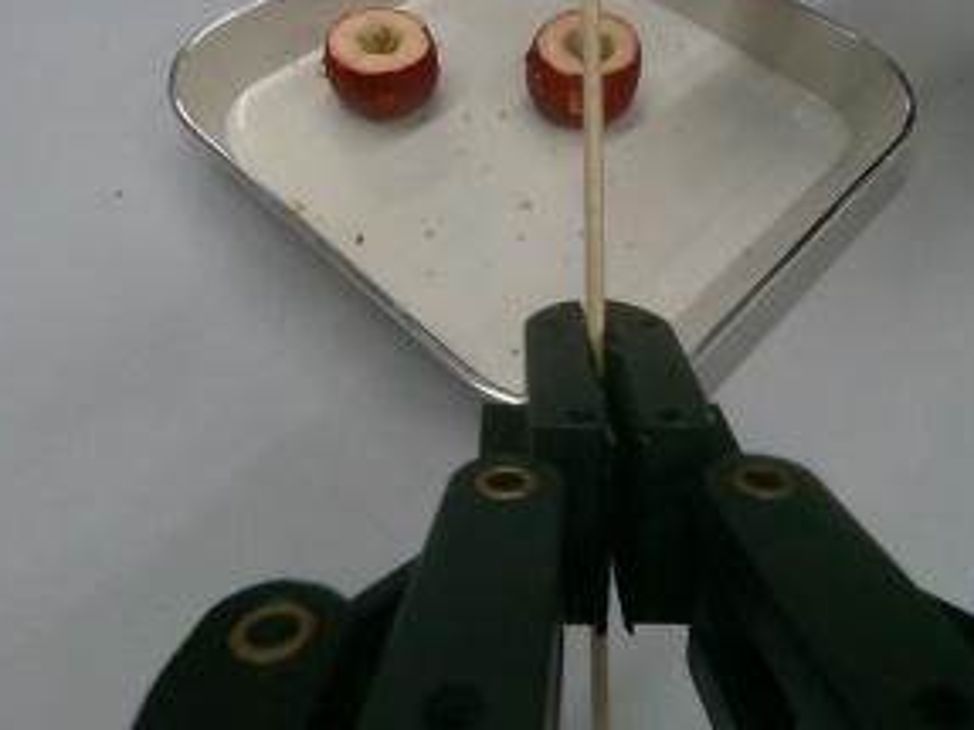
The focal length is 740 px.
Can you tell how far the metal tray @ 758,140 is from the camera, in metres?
Estimated at 0.201m.
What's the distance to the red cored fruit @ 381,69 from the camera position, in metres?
Around 0.182m.
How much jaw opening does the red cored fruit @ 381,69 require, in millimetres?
I'd say 27mm.
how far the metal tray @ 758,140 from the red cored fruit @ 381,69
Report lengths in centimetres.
Looks like 10.2cm.
